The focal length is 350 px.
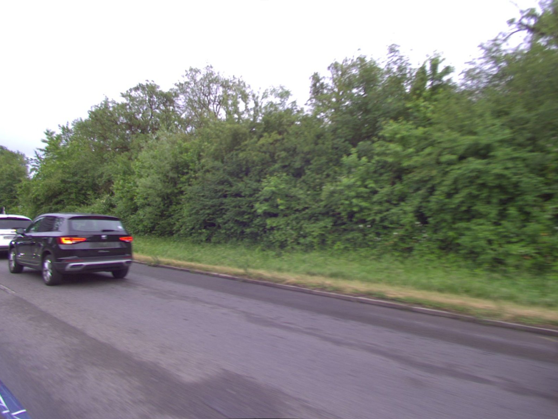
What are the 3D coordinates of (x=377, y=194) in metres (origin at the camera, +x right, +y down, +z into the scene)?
(3.22, -0.49, 11.56)

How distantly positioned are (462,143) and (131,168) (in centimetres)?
2022

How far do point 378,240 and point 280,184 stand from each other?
396cm

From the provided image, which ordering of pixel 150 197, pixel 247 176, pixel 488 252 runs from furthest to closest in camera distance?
pixel 150 197
pixel 247 176
pixel 488 252

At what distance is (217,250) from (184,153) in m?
8.01

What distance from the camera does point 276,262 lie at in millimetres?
10620

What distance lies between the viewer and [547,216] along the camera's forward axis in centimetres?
806

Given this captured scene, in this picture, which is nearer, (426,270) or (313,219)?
(426,270)

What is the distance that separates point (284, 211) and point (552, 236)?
7.90 m

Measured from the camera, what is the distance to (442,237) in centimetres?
945

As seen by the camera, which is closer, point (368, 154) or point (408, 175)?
point (408, 175)

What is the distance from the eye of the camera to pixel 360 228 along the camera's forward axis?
11046 millimetres

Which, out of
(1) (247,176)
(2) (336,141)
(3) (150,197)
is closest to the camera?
(2) (336,141)

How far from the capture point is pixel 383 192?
37.3ft

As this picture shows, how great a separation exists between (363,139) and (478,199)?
600 centimetres

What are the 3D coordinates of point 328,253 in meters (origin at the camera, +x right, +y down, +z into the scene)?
(1.61, 1.40, 11.46)

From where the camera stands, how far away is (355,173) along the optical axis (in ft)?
39.5

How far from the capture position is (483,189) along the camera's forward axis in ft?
29.2

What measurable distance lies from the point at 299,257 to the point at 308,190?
2721 mm

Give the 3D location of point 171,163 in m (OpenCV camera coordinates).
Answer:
(-5.21, -2.15, 16.64)

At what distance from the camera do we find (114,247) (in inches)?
292

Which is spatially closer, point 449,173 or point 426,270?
point 426,270

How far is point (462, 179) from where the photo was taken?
371 inches
